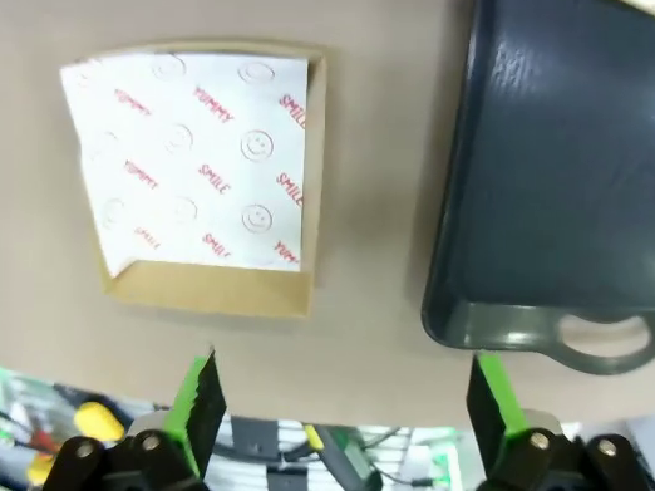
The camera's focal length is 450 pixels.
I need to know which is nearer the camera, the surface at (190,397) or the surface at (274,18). the surface at (190,397)
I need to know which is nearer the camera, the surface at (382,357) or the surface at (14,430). the surface at (382,357)
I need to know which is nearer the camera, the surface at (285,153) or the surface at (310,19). the surface at (310,19)
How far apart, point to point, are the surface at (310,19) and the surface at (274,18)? approx. 0.7 inches
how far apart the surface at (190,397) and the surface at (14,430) approx. 26.2 inches
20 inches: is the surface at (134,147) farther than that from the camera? no
